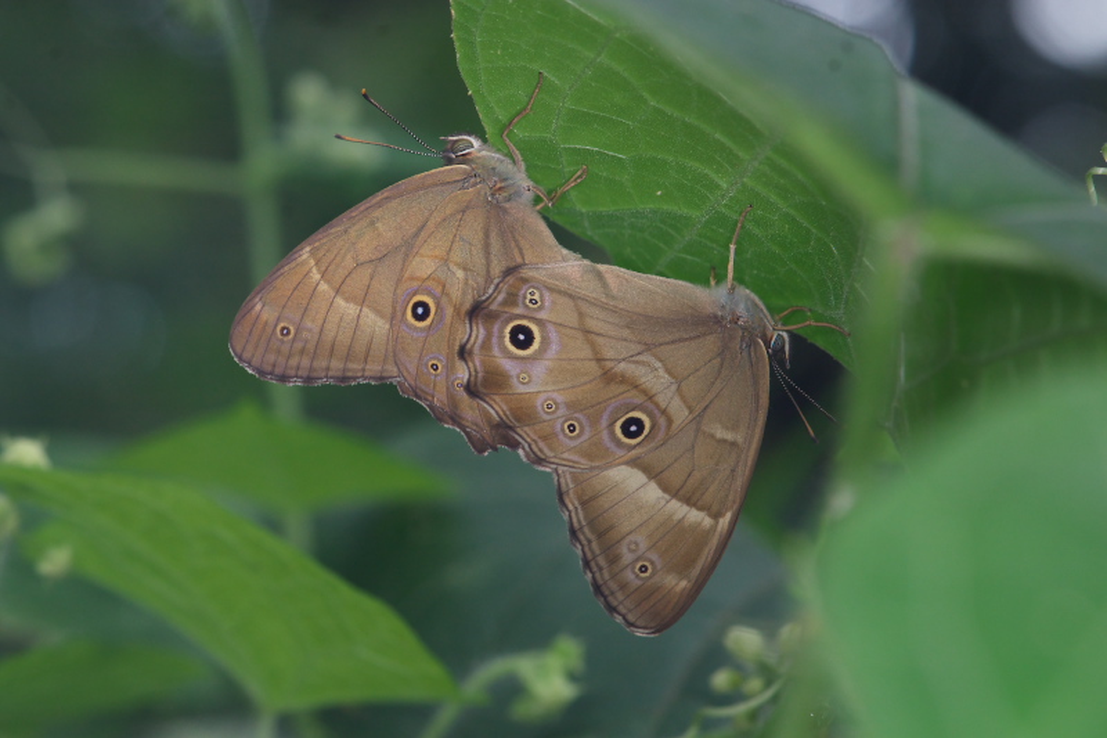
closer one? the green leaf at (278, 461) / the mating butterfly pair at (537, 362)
The mating butterfly pair.
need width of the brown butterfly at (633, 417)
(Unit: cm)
2.8 cm.
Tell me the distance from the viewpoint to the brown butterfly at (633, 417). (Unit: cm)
13.3 cm.
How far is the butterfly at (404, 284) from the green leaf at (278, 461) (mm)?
41 mm.
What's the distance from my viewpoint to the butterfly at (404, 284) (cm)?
14.8 cm.
